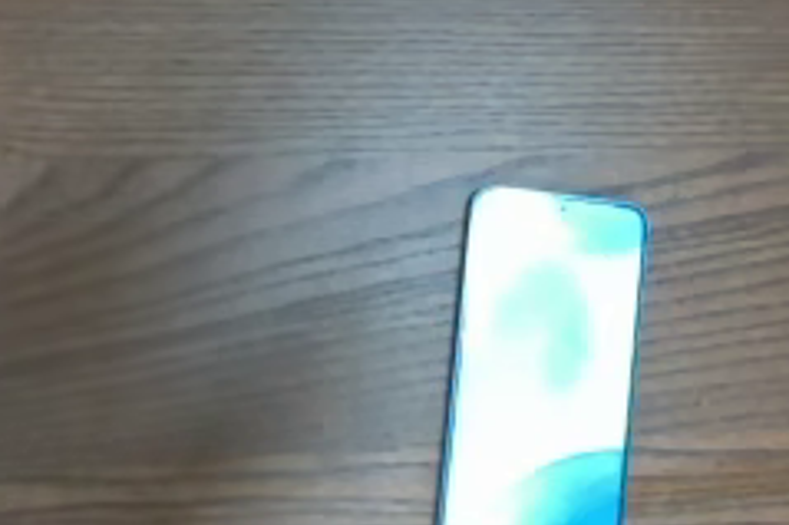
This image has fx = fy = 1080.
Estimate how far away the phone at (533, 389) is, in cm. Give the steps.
True size: about 7.5 cm
Edge pixels: (455, 382), (633, 398)
Apparent size = sqrt((633 - 455)^2 + (398 - 382)^2) = 179 px
Distance = focal length * true size / apparent size = 1080 * 7.5 / 179 = 45.3 cm
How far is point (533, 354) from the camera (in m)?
0.440
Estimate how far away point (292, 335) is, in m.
0.434
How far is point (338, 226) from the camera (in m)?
0.441
